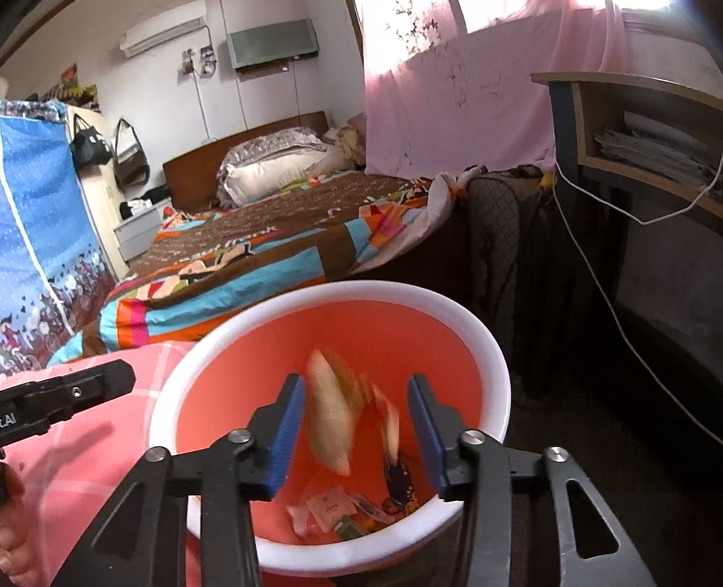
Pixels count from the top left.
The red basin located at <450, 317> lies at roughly 244 millimetres from the camera.
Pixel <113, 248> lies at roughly 1494 millimetres from the camera.
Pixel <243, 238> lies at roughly 966 millimetres from the camera.
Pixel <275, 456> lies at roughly 71 millimetres from the camera.
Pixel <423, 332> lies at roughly 268 millimetres from the camera.
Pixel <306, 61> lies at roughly 1926 millimetres from the camera.
